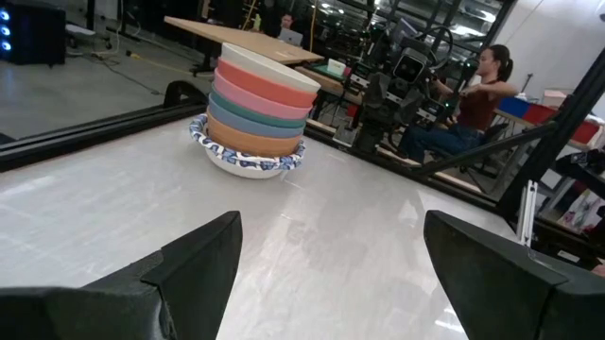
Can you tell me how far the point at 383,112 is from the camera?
59.3 cm

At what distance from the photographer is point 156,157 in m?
0.459

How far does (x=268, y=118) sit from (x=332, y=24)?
410.9 centimetres

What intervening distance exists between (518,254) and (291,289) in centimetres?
27.5

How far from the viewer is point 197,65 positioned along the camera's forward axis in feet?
14.358

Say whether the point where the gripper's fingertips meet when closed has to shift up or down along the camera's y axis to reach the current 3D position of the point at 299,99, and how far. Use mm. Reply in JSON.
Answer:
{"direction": "up", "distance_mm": 120}

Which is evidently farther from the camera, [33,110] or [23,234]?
[33,110]

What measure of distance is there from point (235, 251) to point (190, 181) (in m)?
0.362

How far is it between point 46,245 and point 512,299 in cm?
33.7

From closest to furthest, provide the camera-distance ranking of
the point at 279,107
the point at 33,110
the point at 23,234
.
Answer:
the point at 23,234, the point at 279,107, the point at 33,110

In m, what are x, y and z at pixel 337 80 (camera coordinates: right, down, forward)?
(0.225, -0.638, 2.111)

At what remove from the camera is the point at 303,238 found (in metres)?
0.405

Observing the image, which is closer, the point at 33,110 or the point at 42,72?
the point at 33,110

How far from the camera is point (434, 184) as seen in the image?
2.488 ft

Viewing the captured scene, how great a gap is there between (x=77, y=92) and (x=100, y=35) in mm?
1923

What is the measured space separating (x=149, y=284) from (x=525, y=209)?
820 millimetres

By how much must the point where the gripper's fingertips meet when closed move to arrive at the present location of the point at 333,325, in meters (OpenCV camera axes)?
(0.017, 0.128, 0.185)

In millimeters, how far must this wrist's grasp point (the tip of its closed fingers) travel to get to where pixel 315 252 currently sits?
289

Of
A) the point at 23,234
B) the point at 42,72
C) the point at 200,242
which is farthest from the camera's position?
the point at 42,72

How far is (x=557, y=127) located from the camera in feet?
2.179

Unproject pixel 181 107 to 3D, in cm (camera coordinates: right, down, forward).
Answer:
(-25.3, -13.5, 62.2)

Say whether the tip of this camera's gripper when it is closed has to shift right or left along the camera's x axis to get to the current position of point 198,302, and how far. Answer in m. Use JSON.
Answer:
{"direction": "left", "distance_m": 0.036}

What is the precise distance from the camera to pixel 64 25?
2.828 meters

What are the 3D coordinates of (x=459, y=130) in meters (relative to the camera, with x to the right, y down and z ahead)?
(1.237, -0.339, 2.438)

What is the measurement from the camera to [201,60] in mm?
4592

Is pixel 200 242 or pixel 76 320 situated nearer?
pixel 76 320

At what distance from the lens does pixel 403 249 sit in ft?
1.528
